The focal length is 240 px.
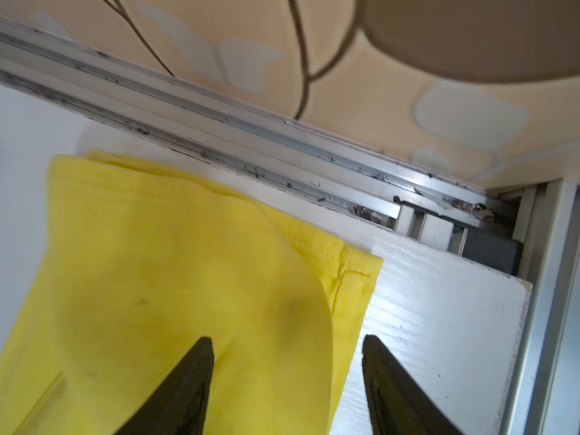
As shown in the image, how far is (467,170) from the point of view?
19.6 cm

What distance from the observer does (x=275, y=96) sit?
0.654ft

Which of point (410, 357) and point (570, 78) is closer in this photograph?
point (570, 78)

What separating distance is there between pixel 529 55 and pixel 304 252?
0.443 feet

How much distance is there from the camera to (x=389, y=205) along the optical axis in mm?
182

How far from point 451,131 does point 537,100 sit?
4.5 centimetres

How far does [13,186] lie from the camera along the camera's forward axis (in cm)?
17.1

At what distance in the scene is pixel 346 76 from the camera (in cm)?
15.0

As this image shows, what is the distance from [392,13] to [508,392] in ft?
0.685

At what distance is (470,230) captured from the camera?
17.9 centimetres

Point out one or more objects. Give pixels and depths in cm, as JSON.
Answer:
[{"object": "frame rail", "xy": [270, 123], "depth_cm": 22.2}]

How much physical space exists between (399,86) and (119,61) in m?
0.260

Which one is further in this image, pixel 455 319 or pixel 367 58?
pixel 455 319

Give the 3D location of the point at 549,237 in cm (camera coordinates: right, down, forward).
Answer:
(17.1, 1.2, 16.3)

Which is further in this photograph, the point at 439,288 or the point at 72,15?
the point at 72,15

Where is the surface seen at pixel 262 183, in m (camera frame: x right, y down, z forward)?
(-0.018, -0.022, 0.166)

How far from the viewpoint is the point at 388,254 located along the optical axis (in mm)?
159

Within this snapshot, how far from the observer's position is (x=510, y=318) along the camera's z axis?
0.508 ft
